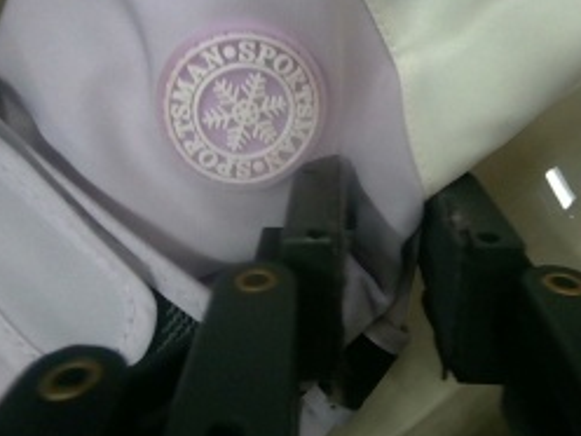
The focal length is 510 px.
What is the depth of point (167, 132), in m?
0.086
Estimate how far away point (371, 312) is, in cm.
9.4
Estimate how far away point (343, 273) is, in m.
0.078
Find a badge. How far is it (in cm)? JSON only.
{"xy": [240, 111], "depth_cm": 8.7}
